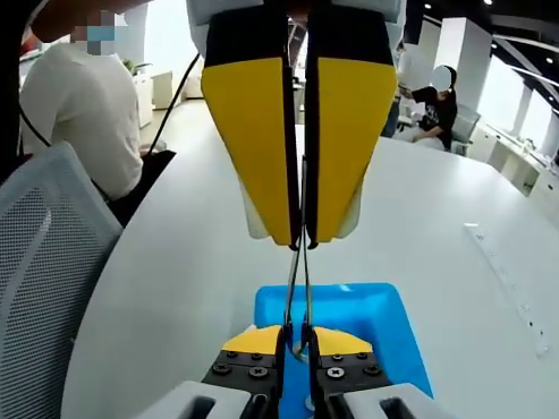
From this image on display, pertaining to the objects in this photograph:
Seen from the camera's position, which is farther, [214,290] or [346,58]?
[214,290]

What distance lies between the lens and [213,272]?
25.0 centimetres

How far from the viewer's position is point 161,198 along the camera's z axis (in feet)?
1.16

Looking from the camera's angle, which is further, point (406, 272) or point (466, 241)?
point (466, 241)

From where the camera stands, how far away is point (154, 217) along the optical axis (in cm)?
31.3

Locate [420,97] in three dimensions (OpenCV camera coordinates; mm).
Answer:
(1204, -1005, 1677)

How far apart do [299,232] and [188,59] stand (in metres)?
4.36

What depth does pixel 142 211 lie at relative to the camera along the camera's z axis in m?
0.32

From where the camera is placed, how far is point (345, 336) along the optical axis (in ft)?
0.29

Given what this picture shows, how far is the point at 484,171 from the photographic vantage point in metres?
0.67

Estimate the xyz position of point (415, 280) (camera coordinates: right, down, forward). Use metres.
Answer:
(0.169, 0.088, 0.255)

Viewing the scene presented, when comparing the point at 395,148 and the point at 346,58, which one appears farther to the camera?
the point at 395,148

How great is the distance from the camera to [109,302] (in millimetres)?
197

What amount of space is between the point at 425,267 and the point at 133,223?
41.3 centimetres

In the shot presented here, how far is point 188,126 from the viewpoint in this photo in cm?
277.1

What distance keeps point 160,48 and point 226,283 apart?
14.932 feet

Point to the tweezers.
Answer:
[297,272]

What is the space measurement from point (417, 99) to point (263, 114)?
2262 millimetres
